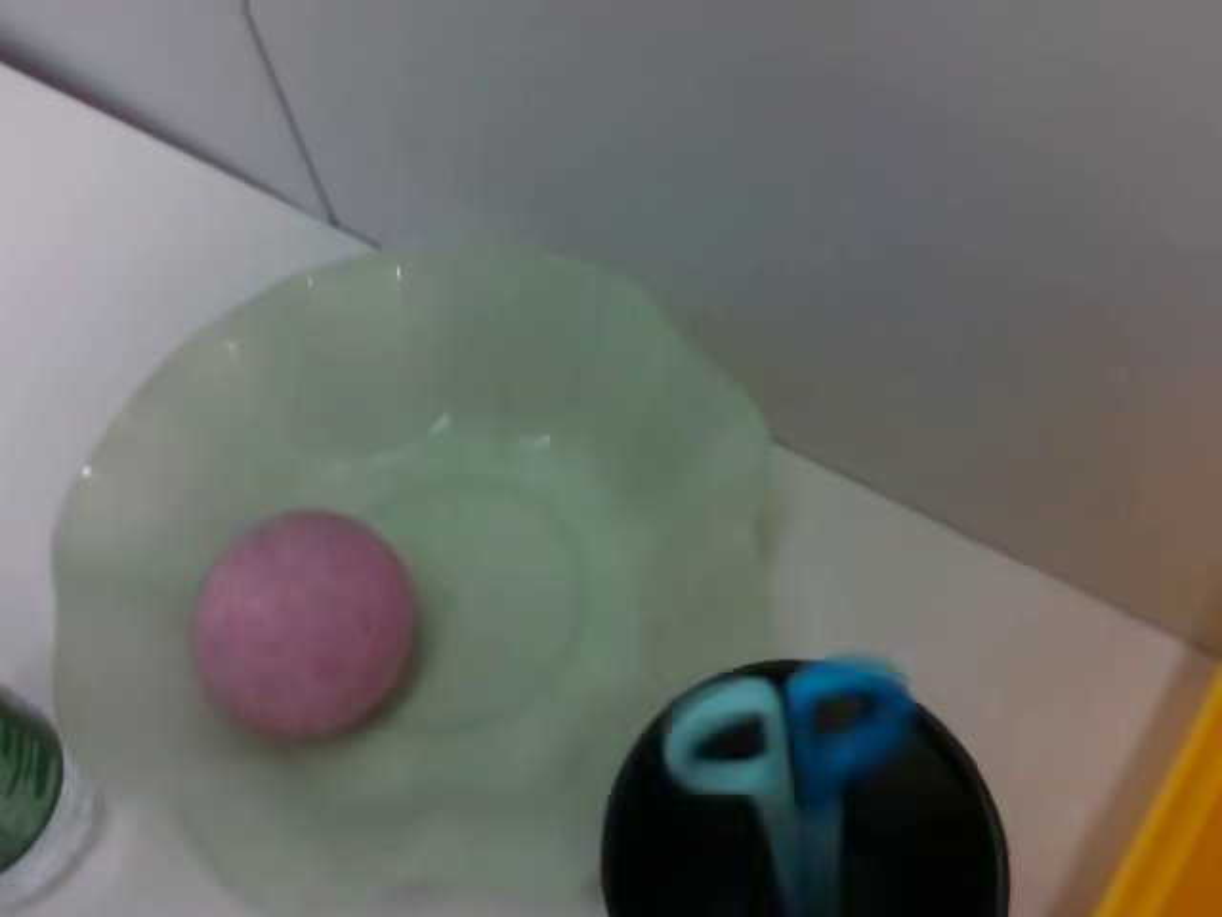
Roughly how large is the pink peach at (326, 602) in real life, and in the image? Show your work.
True size ≈ 6.4 cm
Edges: (223, 706), (385, 544)
Size in the image = √((385 - 223)² + (706 - 544)²) = 229 px
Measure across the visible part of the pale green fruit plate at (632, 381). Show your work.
True size ≈ 20.7 cm
Edges: (56, 579), (768, 579)
Size in the image = 768 - 56 = 712 px
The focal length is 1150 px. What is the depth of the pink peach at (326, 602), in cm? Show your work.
Distance from the camera = focal length · true size / size in the image = 1150 · 6.4 / 229 = 32.1 cm
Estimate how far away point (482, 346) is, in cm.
40.1
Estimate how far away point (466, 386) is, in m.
0.41
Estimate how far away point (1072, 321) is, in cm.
28.7
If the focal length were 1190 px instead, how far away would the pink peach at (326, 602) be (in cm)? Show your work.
Distance from the camera = focal length · true size / size in the image = 1190 · 6.4 / 229 = 33.3 cm
